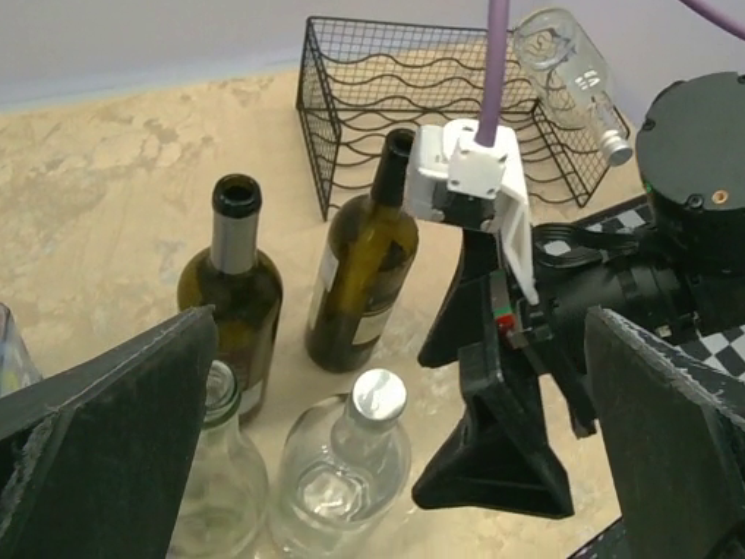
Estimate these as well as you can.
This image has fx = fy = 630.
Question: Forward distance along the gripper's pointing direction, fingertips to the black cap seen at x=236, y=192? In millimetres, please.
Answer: 181 millimetres

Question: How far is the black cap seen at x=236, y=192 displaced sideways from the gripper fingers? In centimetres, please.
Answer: left 11.0 centimetres

